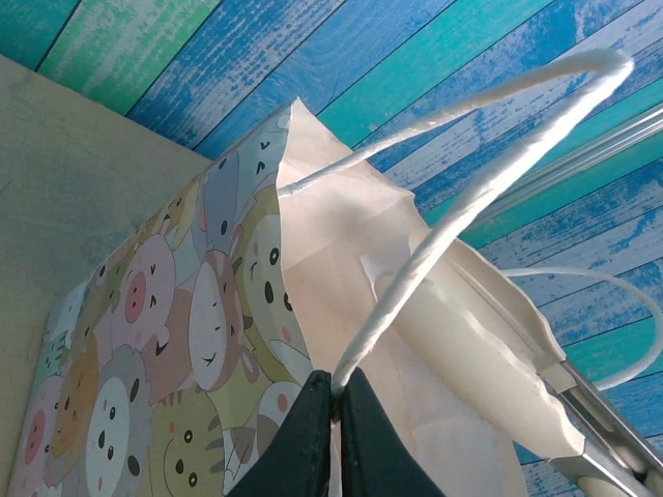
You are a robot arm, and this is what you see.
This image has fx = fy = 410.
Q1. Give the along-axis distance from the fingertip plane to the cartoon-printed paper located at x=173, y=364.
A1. 5.5cm

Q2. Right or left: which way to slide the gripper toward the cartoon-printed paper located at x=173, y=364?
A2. left

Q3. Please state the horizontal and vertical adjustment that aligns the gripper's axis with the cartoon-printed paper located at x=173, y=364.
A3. left 6.6cm, then down 4.4cm

